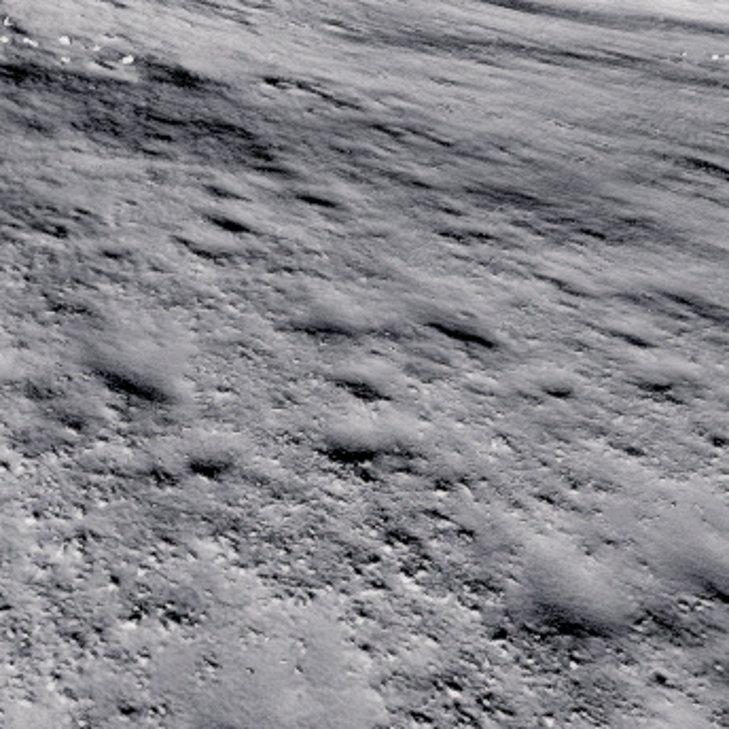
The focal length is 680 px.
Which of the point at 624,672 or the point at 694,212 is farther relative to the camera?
the point at 694,212

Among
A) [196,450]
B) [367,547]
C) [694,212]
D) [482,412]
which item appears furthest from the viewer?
[694,212]

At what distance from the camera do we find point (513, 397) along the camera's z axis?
7.75 meters

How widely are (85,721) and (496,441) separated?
442 cm

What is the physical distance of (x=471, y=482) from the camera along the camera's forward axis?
6503mm

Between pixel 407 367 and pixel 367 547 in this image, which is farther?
pixel 407 367

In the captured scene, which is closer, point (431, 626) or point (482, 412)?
point (431, 626)

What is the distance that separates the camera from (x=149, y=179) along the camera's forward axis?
11.0 metres

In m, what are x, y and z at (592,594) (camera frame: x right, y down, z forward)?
(1.77, 1.79, 5.73)

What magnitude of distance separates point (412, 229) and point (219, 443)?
608 cm

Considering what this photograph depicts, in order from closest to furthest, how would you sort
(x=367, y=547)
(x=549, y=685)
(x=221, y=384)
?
(x=549, y=685) < (x=367, y=547) < (x=221, y=384)

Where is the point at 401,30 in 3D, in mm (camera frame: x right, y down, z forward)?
(1542, -14248, 28077)

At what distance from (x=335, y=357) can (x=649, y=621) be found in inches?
152

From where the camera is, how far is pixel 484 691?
4855 mm

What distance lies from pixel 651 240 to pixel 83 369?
33.2 ft

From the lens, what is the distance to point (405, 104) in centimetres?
1800

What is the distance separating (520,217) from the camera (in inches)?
489

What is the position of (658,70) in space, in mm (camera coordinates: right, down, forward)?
(12355, -12550, 29216)

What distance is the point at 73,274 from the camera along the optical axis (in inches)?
321

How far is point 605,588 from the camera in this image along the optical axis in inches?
229

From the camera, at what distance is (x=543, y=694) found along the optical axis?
494 cm

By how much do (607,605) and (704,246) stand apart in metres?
9.10

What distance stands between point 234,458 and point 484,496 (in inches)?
90.0
